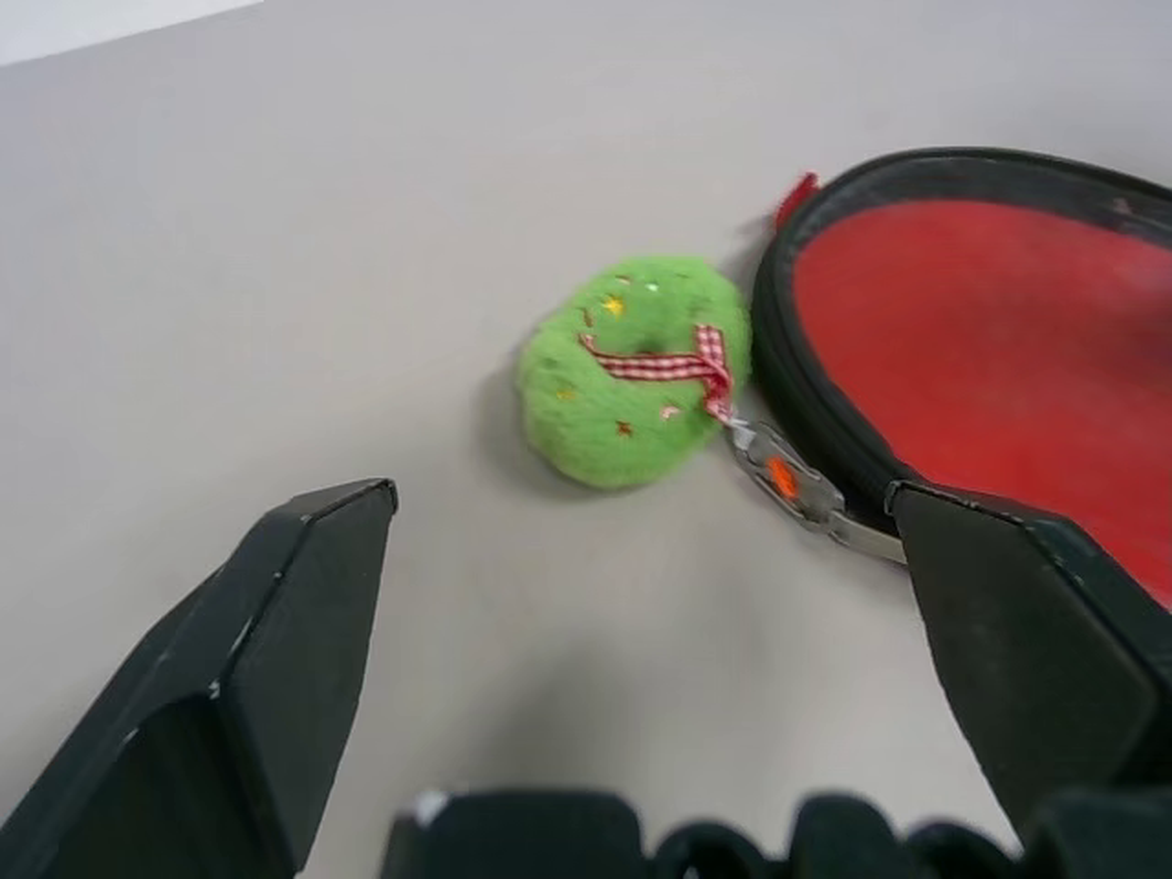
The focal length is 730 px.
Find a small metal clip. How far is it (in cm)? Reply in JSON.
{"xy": [799, 489], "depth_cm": 17.6}
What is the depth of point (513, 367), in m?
0.21
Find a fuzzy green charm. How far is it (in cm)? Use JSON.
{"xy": [612, 431], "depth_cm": 16.9}
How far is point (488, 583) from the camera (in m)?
0.16
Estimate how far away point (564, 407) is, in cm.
17.0
